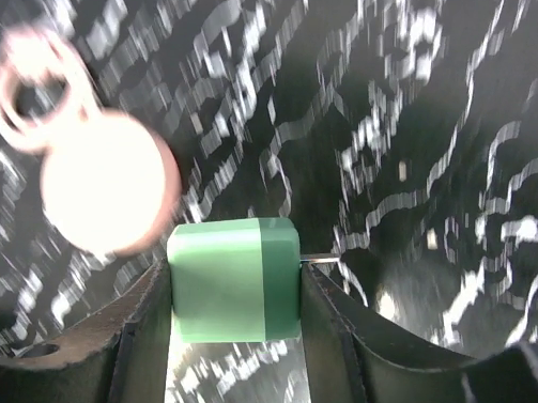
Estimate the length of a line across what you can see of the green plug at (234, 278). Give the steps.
Physical span ≈ 4.3 cm
Opposite edges: (231, 220), (239, 342)
Apparent span = √((239 − 231)² + (342 − 220)²) = 122 px
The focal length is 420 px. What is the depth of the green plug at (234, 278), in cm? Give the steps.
Depth = focal length × physical span ÷ apparent span = 420 × 4.3 ÷ 122 = 14.8 cm
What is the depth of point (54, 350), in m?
0.08
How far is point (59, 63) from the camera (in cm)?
35.9
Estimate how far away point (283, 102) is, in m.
0.31
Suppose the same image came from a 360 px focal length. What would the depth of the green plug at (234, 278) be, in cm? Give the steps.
Depth = focal length × physical span ÷ apparent span = 360 × 4.3 ÷ 122 = 12.7 cm
